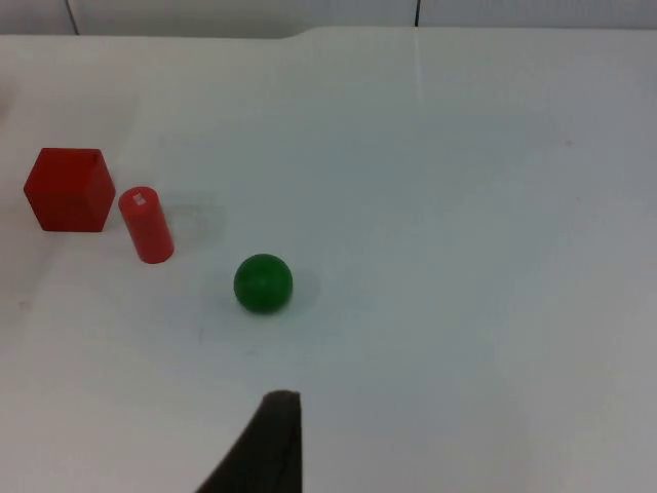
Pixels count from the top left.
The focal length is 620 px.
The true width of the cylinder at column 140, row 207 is 27 millimeters.
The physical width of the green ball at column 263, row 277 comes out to 41 millimeters.
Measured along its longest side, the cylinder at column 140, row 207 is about 63 millimeters.
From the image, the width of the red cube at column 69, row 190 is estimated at 72 millimeters.
